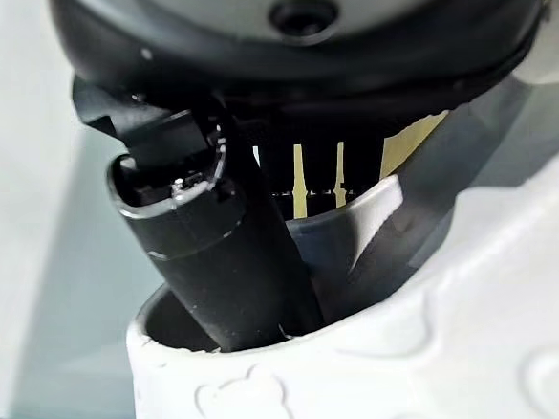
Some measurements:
sensor-to-point (x=491, y=96) distance (centimeters)	10.1
Euclidean distance point (x=229, y=254) to point (x=496, y=165) (centimeters)	7.6
distance camera to point (x=451, y=134) (centimeters)	10.3
farther of point (x=549, y=23) and point (x=229, y=254)	point (x=549, y=23)
point (x=220, y=33) vs point (x=496, y=165) farther	point (x=496, y=165)
